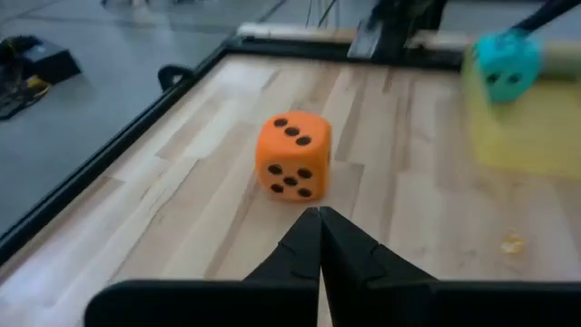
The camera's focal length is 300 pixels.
When the orange-red die near 293,146 is moved to the translucent yellow bin near 519,139, does it go right or left in the photo?
Answer:
right
Down or up in the picture: which way must the teal die near 505,53 go to end up at the translucent yellow bin near 519,139?
Answer:
down
To get to the orange-red die near 293,146 in this view, which way must the teal die near 505,53 slide, left or right?
Answer:
left
Hey, quick question: would the orange-red die near 293,146 be narrow enough for the gripper if the fingers open to 4.9 centimetres? Reply YES or NO.
Answer:
NO
